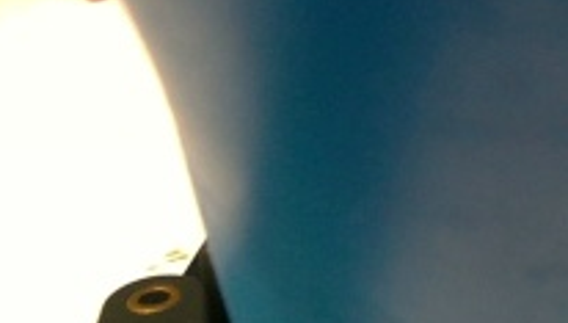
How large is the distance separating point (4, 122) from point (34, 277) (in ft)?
0.298

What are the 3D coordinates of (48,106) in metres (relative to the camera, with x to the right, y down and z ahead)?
(-0.109, -0.026, 0.307)

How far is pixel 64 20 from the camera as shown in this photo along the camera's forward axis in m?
0.353

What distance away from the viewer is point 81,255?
249 mm

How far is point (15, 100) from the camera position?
0.312 meters

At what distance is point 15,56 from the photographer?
0.335m

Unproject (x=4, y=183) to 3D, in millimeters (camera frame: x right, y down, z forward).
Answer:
(-115, 9, 277)

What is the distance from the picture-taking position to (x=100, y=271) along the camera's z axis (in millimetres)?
243

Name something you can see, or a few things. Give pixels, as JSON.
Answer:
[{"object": "bottle", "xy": [555, 172]}]

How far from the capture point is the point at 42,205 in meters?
0.267

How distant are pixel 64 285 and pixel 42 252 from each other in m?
0.019

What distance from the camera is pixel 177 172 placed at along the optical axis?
0.272m

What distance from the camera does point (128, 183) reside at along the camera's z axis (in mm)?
271
